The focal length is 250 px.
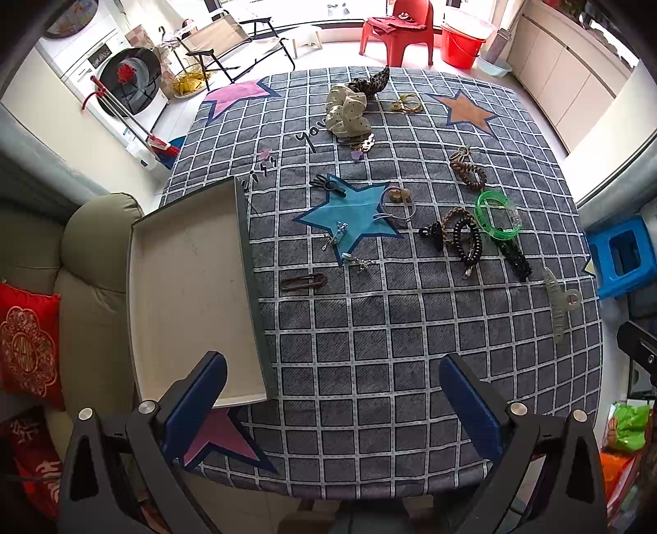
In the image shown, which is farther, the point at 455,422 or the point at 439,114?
the point at 439,114

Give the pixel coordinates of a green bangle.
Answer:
[495,215]

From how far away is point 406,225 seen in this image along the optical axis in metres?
0.314

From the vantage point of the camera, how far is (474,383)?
8.3 centimetres

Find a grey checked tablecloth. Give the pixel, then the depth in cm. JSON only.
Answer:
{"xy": [410, 349], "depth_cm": 27.8}

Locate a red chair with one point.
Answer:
(396,30)

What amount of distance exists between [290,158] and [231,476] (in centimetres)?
47.4

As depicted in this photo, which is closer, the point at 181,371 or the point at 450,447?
the point at 450,447

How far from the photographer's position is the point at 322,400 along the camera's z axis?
27.2 cm

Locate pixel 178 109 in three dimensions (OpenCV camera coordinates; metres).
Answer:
(-1.104, -1.237, 1.270)

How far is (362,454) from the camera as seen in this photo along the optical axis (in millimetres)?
251

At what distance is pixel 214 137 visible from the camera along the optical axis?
0.391 m

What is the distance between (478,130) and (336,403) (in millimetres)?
505

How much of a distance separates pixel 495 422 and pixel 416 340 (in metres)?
0.223

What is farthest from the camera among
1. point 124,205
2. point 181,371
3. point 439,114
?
point 124,205

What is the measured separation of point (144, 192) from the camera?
1.009m

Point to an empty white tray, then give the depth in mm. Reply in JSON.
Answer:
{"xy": [184, 296], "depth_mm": 314}

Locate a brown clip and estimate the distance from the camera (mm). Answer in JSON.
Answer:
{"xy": [304, 281], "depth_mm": 307}

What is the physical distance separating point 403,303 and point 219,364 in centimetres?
22.9

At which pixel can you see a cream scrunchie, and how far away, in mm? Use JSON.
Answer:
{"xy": [347, 112], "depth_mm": 320}

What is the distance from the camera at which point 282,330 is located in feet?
0.971

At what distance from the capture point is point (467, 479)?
8.72 inches

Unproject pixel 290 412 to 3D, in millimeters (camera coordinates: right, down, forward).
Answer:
(-48, 157, 271)
